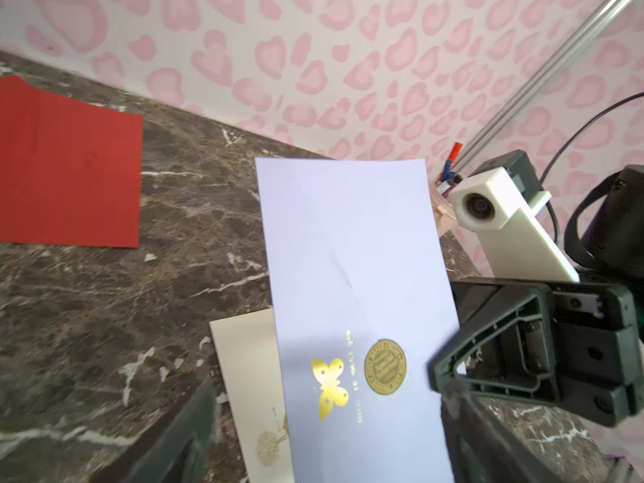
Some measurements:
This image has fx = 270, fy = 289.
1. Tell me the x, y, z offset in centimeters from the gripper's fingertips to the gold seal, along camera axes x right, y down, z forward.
(3.1, 0.8, 4.7)
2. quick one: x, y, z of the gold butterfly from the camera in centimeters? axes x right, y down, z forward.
(0.3, 6.9, 13.0)
